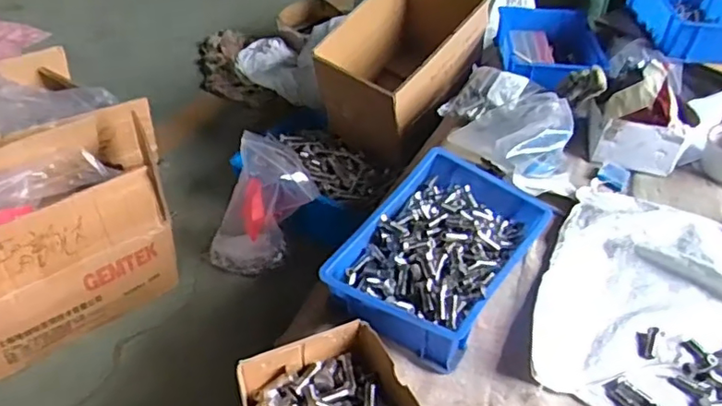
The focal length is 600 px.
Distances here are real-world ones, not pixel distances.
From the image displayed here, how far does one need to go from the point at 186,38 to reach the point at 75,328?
50.96 inches

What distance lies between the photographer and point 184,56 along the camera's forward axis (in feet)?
6.214

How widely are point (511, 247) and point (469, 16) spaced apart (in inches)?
24.29

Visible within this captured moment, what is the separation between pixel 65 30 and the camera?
2126 mm

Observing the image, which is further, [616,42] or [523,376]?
[616,42]

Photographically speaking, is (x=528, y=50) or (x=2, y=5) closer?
(x=528, y=50)

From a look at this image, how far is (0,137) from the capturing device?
107.8cm

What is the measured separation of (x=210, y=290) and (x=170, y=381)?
187 millimetres

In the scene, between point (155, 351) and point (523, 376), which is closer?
point (523, 376)

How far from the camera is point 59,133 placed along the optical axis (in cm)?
106.5

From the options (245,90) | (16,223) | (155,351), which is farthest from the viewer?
(245,90)

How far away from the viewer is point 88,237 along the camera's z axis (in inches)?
37.60

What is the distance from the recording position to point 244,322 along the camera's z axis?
1.075 metres

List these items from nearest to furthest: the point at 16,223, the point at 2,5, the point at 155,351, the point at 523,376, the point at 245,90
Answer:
1. the point at 523,376
2. the point at 16,223
3. the point at 155,351
4. the point at 245,90
5. the point at 2,5

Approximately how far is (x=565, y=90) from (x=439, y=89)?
25.0cm

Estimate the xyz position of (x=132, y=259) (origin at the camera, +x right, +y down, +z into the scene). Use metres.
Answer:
(-0.391, 0.097, 1.022)

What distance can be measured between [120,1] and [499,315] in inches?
83.91

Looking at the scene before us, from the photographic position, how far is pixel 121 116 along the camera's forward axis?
1191 millimetres

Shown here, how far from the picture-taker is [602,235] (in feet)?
2.634

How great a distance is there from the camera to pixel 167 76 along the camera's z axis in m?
1.799

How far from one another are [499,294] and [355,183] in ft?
1.644

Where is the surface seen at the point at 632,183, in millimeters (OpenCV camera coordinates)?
(427, -31, 936)

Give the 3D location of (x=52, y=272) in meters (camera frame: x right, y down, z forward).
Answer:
(-0.484, 0.109, 0.935)
